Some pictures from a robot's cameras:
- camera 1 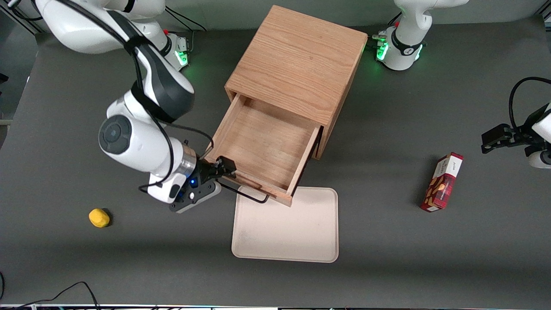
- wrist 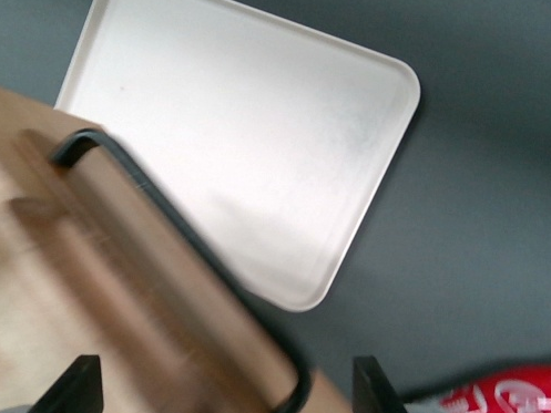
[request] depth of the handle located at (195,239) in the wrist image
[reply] 20.1 centimetres
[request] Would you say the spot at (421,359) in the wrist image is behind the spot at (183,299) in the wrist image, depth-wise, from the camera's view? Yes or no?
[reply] Yes
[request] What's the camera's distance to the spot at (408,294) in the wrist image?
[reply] 42.5 centimetres
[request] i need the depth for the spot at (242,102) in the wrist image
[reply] 45.2 centimetres
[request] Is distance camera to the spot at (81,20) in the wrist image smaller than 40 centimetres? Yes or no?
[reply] No
